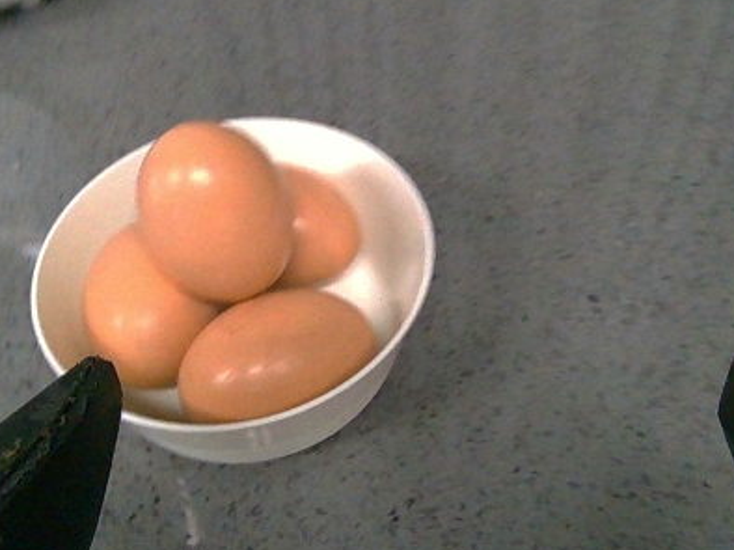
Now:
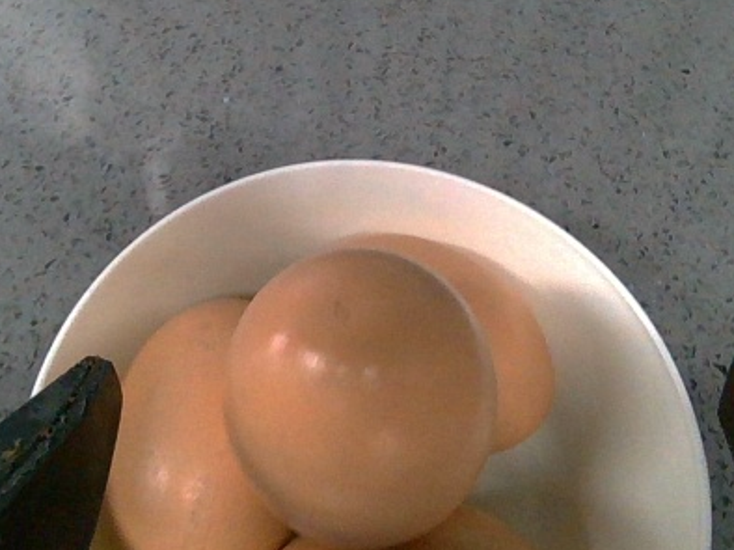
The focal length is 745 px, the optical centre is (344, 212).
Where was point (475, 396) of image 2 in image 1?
[268, 182]
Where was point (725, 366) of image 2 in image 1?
[489, 215]
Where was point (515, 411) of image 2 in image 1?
[331, 238]
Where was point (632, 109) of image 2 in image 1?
[415, 86]
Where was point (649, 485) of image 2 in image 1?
[407, 247]
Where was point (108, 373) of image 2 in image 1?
on the gripper
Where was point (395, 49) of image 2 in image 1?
[248, 85]
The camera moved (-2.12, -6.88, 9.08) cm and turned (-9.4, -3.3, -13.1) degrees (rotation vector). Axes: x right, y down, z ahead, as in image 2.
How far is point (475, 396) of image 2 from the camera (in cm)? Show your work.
In image 1: (268, 182)
Lens distortion: small
Corrected for the turn = (268, 182) rotated by (9.4, 3.3, 13.1) degrees = (333, 47)
Parallax in y = 47 - 396 = -349 px
Pixels from centre = 47 - 212 = -165 px
Depth = (focal length * move down - pixels from centre * move ahead) / parallax = (745 * (-6.88) - (-165) * 9.08) / (-349) = (-5125.6 - (-1498.2)) / (-349) = -3627.4 / (-349) = 10.4 cm
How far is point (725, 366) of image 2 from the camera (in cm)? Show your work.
In image 1: (489, 215)
Lens distortion: small
Corrected for the turn = (489, 215) rotated by (9.4, 3.3, 13.1) degrees = (545, 131)
Parallax in y = 131 - 366 = -235 px
Pixels from centre = 131 - 212 = -81 px
Depth = (focal length * move down - pixels from centre * move ahead) / parallax = (745 * (-6.88) - (-81) * 9.08) / (-235) = (-5125.6 - (-735.48)) / (-235) = -4390.12 / (-235) = 18.7 cm
